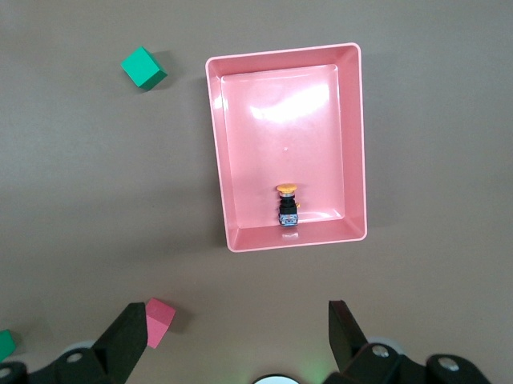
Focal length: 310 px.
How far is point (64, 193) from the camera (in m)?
0.614
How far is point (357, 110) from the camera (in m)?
0.498
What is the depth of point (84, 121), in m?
0.586
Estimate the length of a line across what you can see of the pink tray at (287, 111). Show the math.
True span ≈ 32.0 cm
Edge pixels: (282, 51), (302, 245)
Span in the image = sqrt((302 - 282)^2 + (245 - 51)^2) = 195 px
